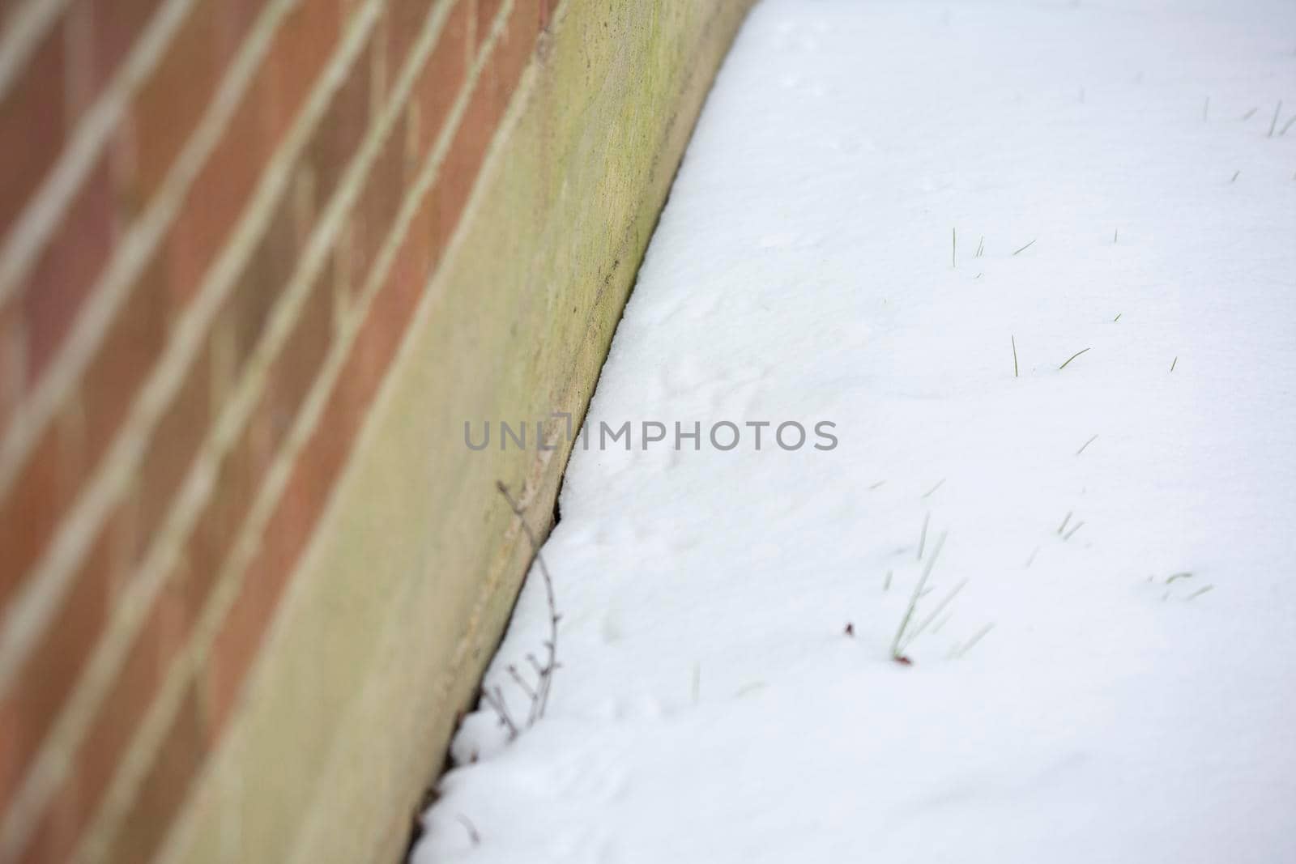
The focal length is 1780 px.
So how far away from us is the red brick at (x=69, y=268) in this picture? Roughly 0.987 m.
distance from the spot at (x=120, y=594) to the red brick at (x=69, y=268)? Roughly 0.193 m.
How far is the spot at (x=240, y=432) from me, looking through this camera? Roughly 1.124 m.
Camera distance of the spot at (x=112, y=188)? Roughly 1.002 m.
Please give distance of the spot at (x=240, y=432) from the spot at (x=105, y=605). Roughly 0.148 m.
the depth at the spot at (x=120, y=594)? Roughly 1.040 m.
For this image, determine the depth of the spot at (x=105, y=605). Roughly 1.031 m.
